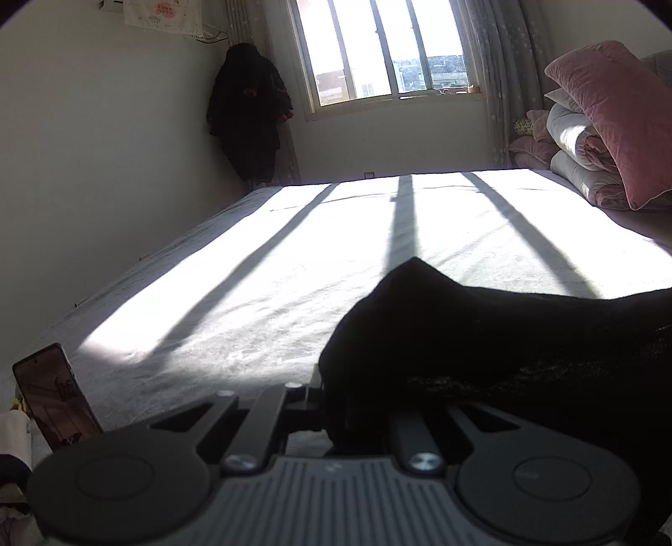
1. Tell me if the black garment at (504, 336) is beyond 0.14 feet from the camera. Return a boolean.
true
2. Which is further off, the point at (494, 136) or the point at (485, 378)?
the point at (494, 136)
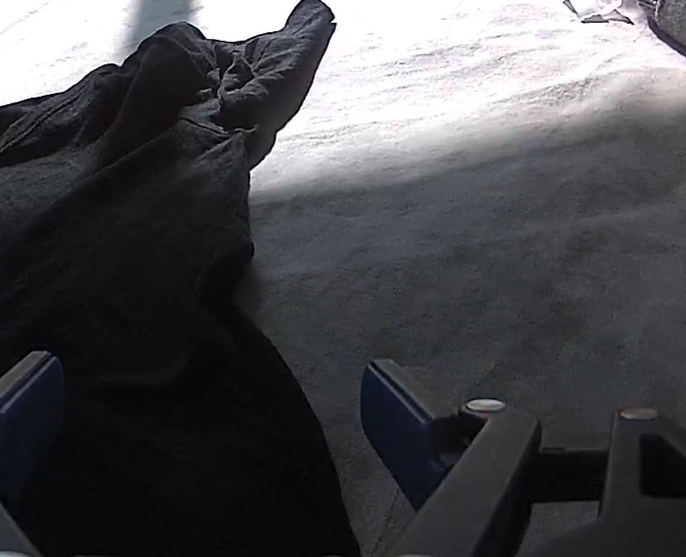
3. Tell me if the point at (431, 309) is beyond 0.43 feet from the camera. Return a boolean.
true
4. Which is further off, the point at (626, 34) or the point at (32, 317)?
the point at (626, 34)
